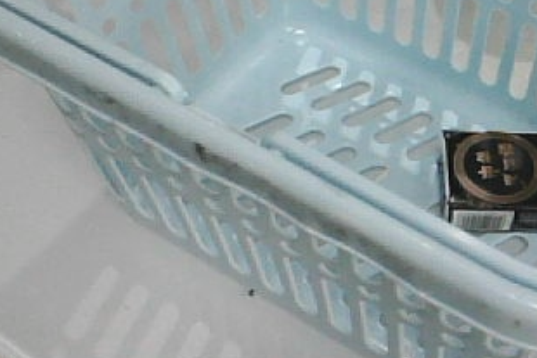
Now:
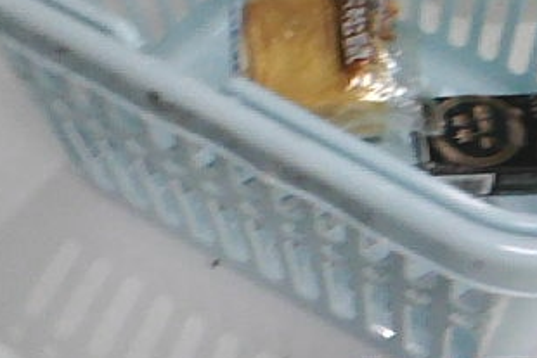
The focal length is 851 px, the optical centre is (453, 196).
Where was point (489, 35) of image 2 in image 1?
[518, 75]
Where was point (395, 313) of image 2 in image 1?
[428, 352]
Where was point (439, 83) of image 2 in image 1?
[466, 119]
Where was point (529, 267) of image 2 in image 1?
out of view
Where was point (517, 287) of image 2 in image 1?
out of view
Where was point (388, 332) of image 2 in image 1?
out of view
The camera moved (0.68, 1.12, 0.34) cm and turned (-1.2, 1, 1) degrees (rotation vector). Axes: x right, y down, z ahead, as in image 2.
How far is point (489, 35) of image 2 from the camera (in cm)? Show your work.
Match in image 1: (518, 75)
Lens distortion: small
With the camera's turn undone = (518, 75) rotated by (1.2, -1, -1) degrees = (501, 56)
Parallax in y = 56 - 35 = 21 px
Pixels from centre = 56 - 196 = -140 px
Depth = (focal length * move down - pixels from centre * move ahead) / parallax = (851 * 1.12 - (-140) * 0.34) / 21 = (953.12 - (-47.6)) / 21 = 1000.72 / 21 = 47.7 cm
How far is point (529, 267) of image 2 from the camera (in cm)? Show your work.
Match in image 1: out of view, so can't triangulate
Estimated depth: about 22.8 cm
